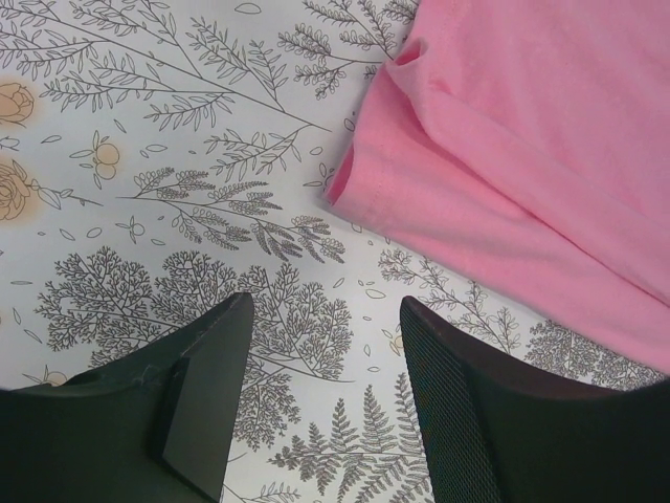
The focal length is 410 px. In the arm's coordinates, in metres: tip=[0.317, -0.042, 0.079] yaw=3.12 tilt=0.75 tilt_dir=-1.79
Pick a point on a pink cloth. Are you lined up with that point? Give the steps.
Pink cloth: pixel (508, 156)
Going straight down, the gripper lands at: (302, 272)
Gap right in the image ≈ 0.108 m
Gap up in the image ≈ 0.060 m
Image right, in the arm's axes = (cos(yaw), sin(yaw)) = (cos(3.12), sin(3.12)) = (-1.000, 0.022)
Image up, in the arm's axes = (-sin(yaw), cos(yaw)) = (-0.022, -1.000)
Move = gap right * image right + gap up * image up = 0.108 * (-1.000, 0.022) + 0.060 * (-0.022, -1.000) = (-0.109, -0.058) m
Target = tip + move = (0.317, -0.042) + (-0.109, -0.058) = (0.208, -0.100) m
Distance to move = sqrt((-0.109)^2 + (-0.058)^2) = 0.123 m
Lined up (within 0.02 m)? 0.123 >= 0.02, so no
